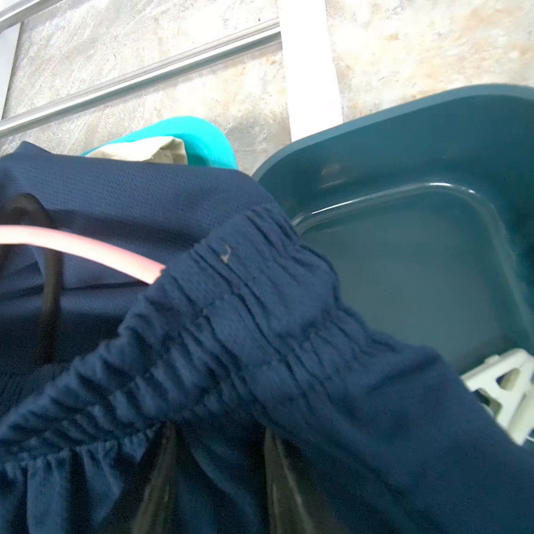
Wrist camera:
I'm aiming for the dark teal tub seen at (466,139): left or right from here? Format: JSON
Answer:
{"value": "right"}
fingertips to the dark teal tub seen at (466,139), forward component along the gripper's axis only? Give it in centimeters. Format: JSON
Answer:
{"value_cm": 12}
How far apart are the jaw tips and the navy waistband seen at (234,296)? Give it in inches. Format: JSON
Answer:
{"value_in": 2}
